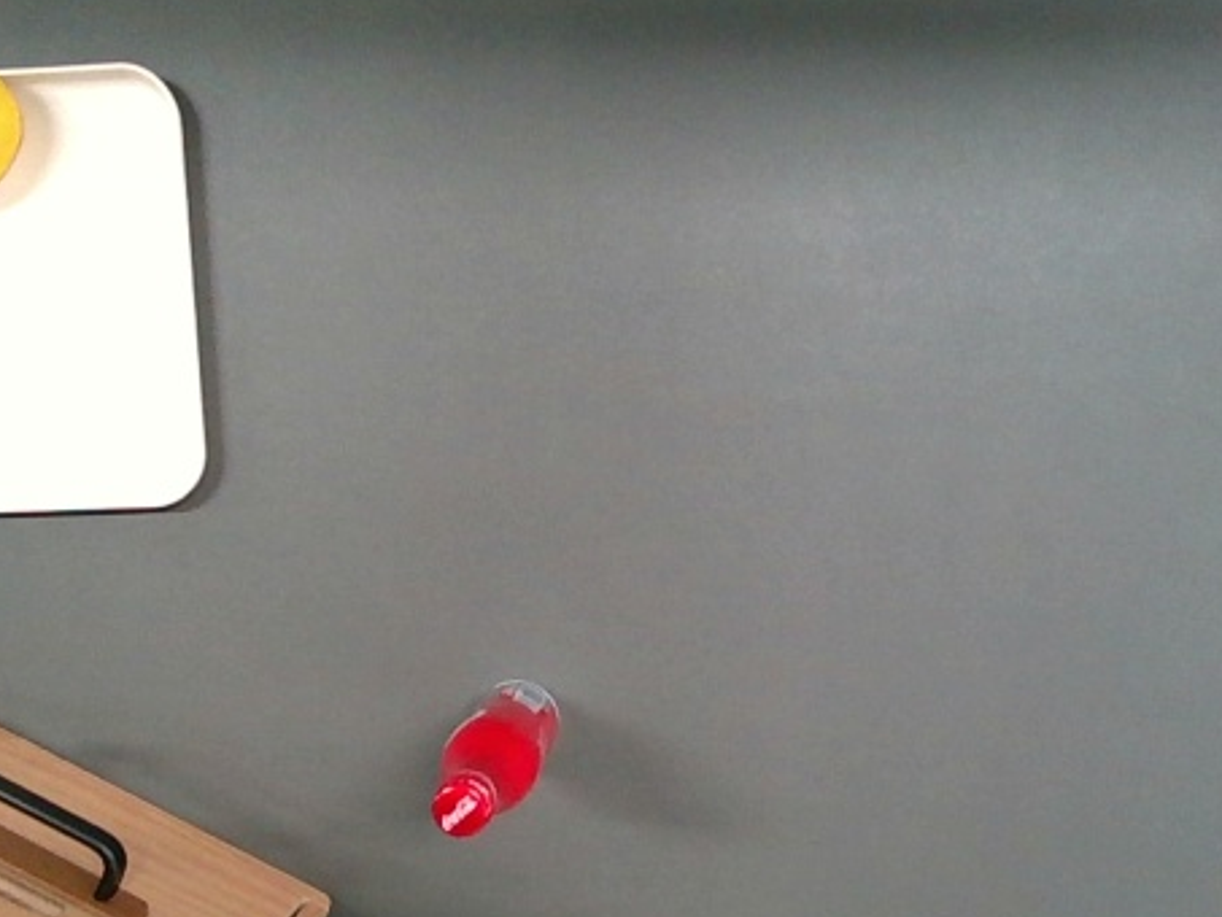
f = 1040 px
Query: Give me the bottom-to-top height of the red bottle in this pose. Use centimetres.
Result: 16
